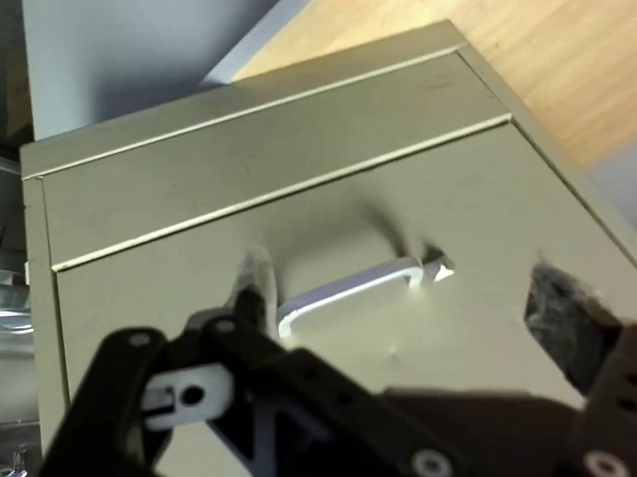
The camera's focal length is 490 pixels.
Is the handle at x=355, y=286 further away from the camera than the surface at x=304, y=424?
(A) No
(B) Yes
B
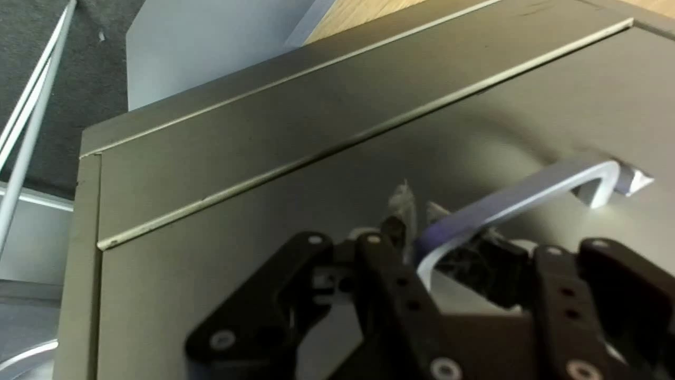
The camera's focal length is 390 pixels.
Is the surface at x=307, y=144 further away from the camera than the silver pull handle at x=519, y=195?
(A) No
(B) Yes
B
